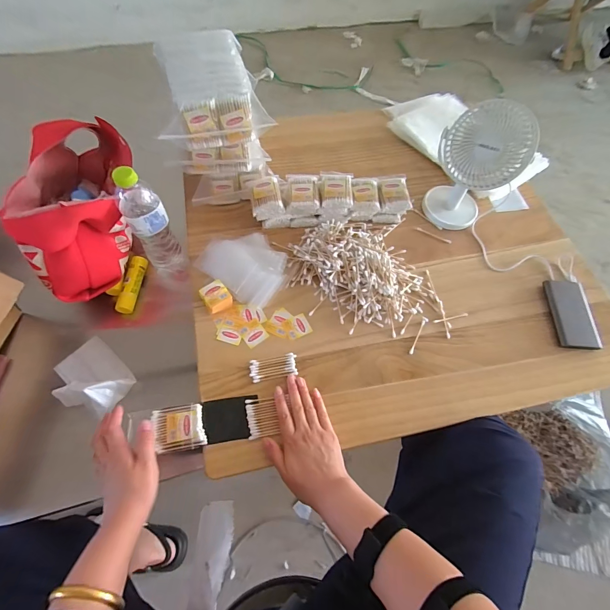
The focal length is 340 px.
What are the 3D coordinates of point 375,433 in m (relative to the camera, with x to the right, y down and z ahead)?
(0.106, 0.193, 0.503)

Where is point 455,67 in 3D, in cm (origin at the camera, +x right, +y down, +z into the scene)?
(89.6, -141.1, 199.8)

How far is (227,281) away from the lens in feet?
1.969

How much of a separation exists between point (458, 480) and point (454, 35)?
9.030 ft

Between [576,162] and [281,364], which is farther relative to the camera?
[576,162]

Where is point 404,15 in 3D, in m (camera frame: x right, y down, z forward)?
(0.633, -1.847, 2.140)

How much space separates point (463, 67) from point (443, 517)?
2.438m

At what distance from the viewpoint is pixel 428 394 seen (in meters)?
0.537

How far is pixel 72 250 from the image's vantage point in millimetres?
538

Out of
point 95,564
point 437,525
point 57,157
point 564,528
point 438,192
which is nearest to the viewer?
point 95,564

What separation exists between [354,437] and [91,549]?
1.099 feet

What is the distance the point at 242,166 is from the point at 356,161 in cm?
30.1

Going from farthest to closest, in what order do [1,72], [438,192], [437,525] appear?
[1,72] > [438,192] > [437,525]

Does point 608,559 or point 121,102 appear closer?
point 608,559

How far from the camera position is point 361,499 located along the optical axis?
0.396 meters

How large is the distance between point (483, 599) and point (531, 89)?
8.439 feet

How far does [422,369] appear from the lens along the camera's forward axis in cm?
56.1

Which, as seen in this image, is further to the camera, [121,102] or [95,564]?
[121,102]

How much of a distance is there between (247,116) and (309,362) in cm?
41.2

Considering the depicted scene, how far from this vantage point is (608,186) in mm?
1594

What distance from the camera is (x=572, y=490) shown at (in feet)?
2.905

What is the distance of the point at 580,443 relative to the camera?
951 mm

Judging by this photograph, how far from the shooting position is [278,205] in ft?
2.048
